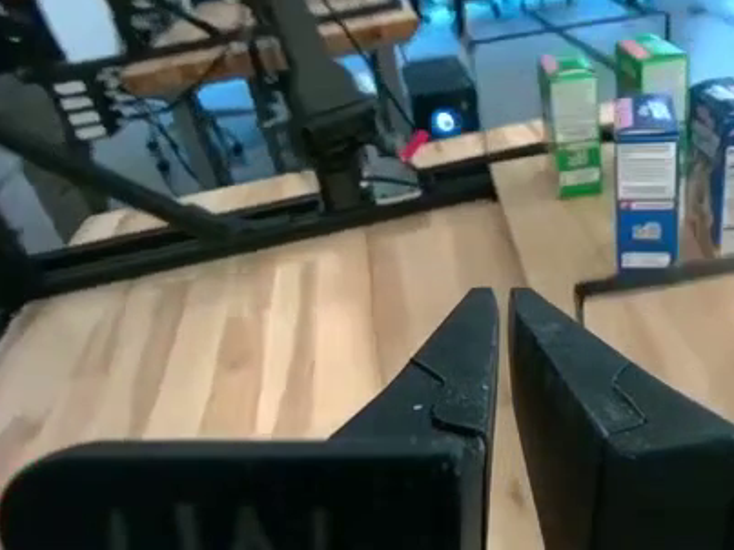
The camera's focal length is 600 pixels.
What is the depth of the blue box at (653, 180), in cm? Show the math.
Real span: about 4.1 cm
Opposite edges: (616, 183), (677, 179)
Apparent span = sqrt((677 - 616)^2 + (183 - 179)^2) = 61 px
Distance from the camera = focal length * real span / apparent span = 600 * 4.1 / 61 = 40.3 cm
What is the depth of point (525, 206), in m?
0.570
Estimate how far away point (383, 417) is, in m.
0.062
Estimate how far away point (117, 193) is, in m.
0.609
